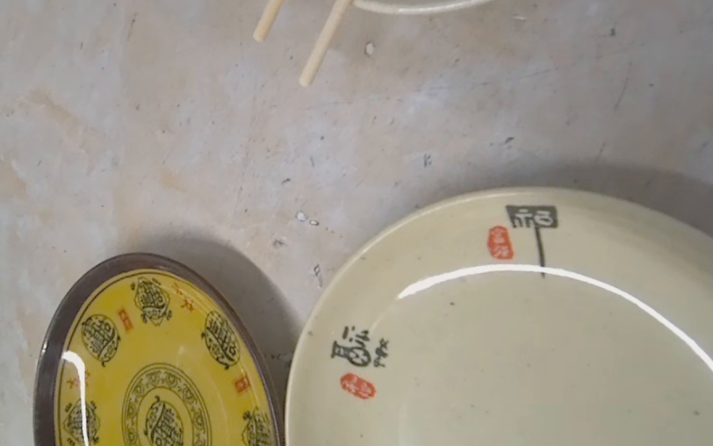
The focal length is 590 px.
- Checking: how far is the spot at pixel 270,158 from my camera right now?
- 24.5 centimeters
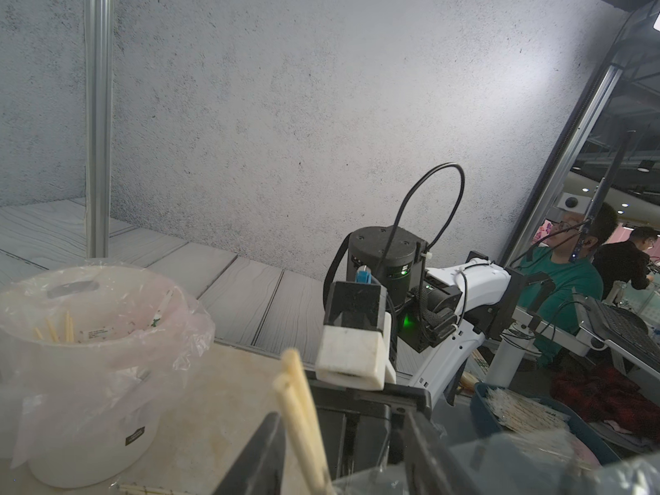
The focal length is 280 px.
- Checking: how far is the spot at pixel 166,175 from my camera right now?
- 68.2 centimeters
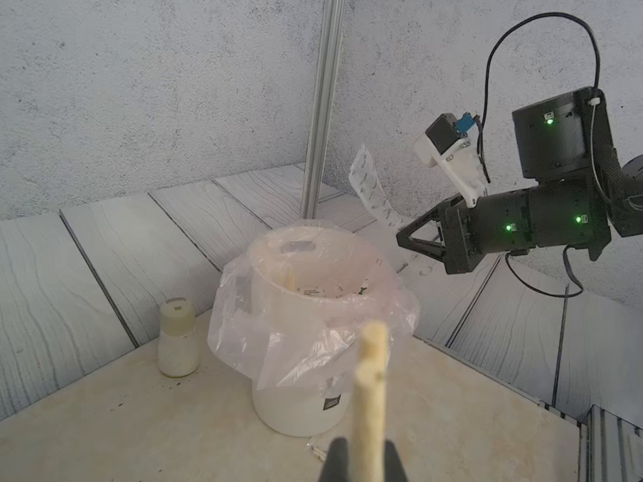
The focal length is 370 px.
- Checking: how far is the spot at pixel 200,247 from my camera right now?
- 71.1 centimeters
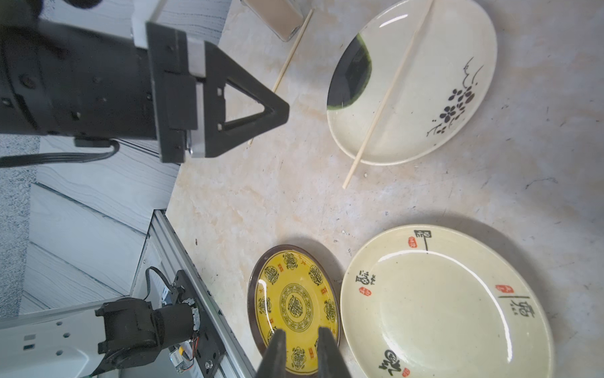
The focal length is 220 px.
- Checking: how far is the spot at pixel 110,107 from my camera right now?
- 12.7 centimeters
